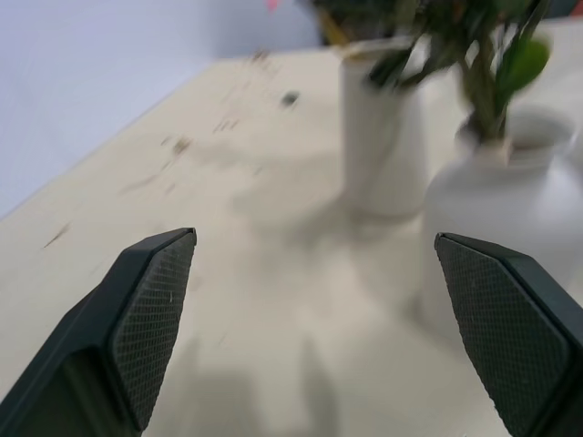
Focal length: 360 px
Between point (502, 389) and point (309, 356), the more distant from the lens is point (309, 356).
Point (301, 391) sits 22.5 centimeters from the camera.
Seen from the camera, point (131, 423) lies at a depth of 6.5 centimeters.
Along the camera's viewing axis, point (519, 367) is 6.7 centimeters out.
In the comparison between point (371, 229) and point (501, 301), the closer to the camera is point (501, 301).
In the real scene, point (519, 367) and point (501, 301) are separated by 1.3 centimeters, point to point.
